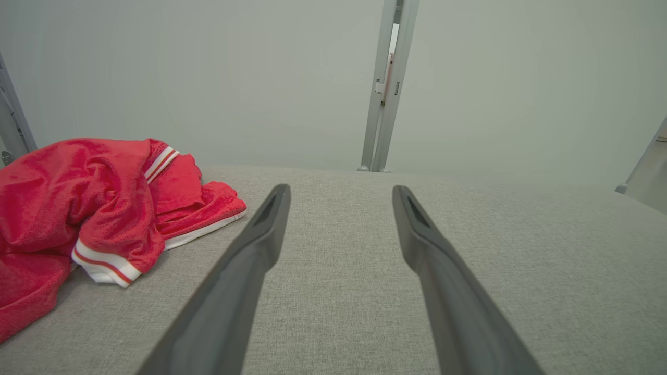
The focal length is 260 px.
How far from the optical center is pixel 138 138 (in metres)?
0.722

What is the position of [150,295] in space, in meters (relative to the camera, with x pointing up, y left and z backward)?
(-0.103, 0.161, -0.220)

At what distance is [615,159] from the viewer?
828 millimetres

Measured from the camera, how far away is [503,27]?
635mm

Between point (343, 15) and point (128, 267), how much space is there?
2.155 ft

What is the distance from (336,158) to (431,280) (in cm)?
72.9

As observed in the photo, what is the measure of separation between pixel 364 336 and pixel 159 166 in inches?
11.73

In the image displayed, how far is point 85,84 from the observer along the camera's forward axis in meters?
0.643

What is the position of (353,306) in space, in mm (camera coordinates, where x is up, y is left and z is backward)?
(-114, -19, -227)

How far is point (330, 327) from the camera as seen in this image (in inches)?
8.25

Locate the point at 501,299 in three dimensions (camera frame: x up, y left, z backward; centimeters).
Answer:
(-11.7, -16.5, -24.3)

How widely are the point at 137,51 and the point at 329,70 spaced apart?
19.08 inches

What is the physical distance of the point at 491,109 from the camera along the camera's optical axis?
2.400ft

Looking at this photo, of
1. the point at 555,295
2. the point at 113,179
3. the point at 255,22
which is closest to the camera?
the point at 113,179

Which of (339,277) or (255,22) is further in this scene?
(255,22)

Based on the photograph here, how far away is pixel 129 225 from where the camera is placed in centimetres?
23.0

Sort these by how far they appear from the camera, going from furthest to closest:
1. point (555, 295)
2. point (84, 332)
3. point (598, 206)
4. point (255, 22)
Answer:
1. point (255, 22)
2. point (598, 206)
3. point (555, 295)
4. point (84, 332)

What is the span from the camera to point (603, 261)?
11.88 inches

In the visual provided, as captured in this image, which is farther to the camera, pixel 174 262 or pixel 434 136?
pixel 434 136

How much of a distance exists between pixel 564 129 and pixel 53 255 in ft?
3.746

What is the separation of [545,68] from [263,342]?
92.2cm

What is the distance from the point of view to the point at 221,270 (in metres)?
0.066

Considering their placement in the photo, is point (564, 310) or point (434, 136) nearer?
point (564, 310)
